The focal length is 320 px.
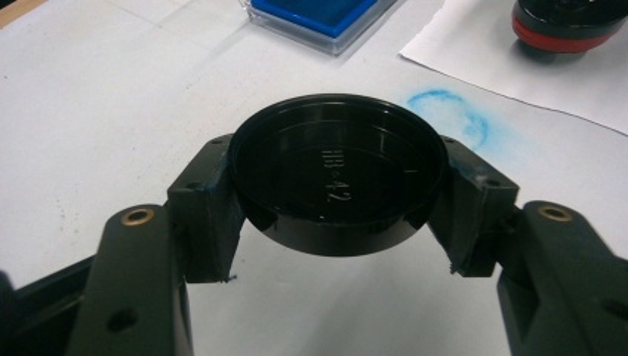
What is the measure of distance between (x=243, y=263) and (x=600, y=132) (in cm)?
18.9

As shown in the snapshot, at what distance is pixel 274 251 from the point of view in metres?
0.151

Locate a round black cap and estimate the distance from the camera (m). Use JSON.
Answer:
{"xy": [336, 168], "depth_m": 0.107}

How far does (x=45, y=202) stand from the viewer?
186mm

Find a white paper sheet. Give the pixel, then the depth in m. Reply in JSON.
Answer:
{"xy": [517, 70], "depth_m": 0.189}

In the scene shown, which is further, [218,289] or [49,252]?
[49,252]

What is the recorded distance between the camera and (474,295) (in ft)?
0.427

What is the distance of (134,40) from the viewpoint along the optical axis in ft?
0.859

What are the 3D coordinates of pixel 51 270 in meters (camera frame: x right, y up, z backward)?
(-0.133, -0.047, -0.162)

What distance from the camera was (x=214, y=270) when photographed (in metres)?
0.080

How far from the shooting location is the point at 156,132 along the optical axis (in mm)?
203

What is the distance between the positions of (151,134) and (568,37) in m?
0.242

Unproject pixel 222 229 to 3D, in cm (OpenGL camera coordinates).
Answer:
(-2.3, -1.3, -8.2)

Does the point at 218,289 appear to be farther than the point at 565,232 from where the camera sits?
Yes

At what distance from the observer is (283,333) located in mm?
133

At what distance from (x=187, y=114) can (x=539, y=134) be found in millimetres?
204

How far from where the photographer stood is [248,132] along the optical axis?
10.1cm

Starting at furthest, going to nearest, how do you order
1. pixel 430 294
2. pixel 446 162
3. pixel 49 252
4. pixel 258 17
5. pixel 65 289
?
pixel 258 17
pixel 49 252
pixel 430 294
pixel 446 162
pixel 65 289
